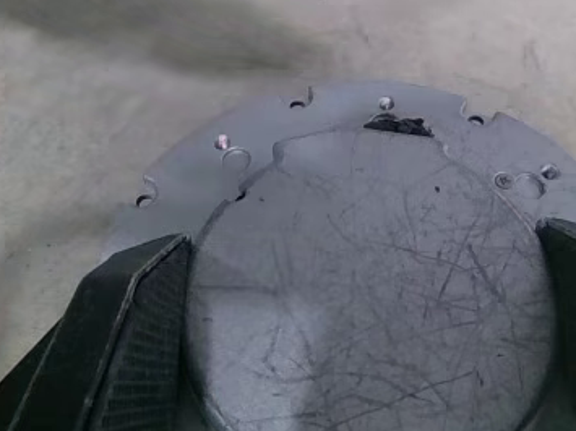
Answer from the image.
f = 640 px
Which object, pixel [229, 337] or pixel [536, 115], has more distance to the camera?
pixel [536, 115]
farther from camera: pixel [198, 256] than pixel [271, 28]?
no
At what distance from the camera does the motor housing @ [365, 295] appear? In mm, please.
96 millimetres
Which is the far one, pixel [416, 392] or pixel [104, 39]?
pixel [104, 39]
